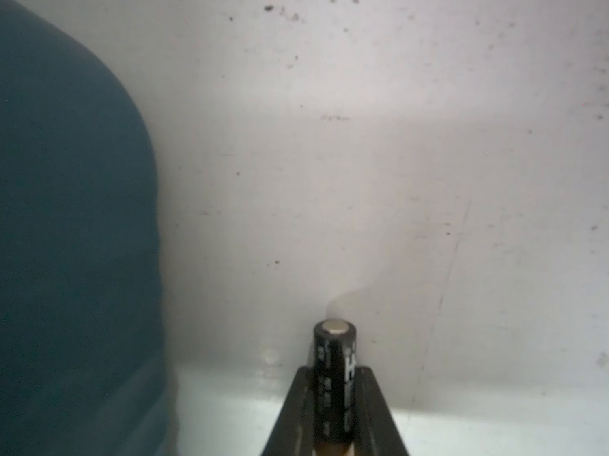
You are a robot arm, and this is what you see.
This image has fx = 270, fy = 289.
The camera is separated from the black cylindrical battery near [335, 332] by 8 cm.
